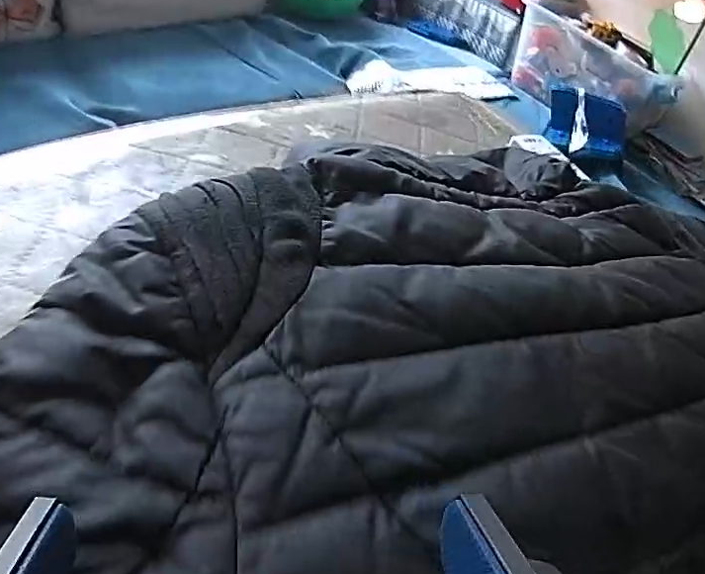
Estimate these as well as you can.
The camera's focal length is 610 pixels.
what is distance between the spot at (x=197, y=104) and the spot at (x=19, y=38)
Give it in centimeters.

approx. 54.9 cm

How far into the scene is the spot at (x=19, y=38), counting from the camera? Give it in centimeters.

approx. 119.0 cm

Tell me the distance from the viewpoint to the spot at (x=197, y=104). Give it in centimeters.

approx. 109.5 cm

